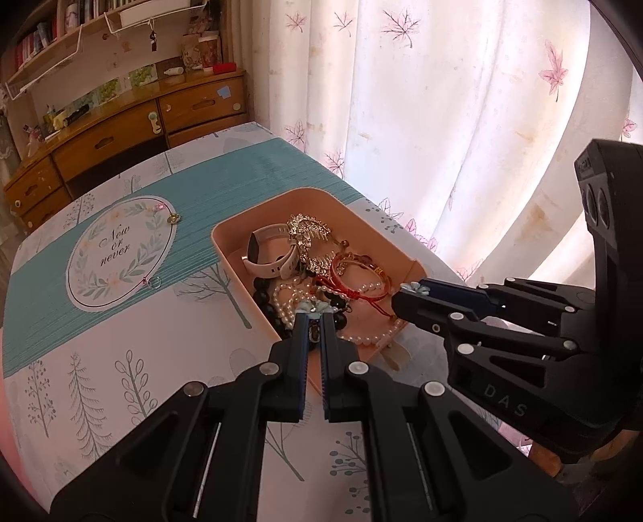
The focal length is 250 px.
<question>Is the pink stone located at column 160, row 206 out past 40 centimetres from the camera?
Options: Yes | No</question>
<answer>No</answer>
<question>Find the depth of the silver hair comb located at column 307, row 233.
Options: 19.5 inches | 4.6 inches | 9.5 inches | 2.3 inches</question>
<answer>9.5 inches</answer>
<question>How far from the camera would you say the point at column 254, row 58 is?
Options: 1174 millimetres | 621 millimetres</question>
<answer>621 millimetres</answer>
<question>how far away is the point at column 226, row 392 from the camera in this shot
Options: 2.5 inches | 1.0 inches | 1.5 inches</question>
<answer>2.5 inches</answer>
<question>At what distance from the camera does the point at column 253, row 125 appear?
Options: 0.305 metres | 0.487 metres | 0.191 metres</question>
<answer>0.487 metres</answer>
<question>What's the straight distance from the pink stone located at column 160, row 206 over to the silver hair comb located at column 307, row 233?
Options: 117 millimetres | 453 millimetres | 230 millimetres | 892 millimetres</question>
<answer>230 millimetres</answer>
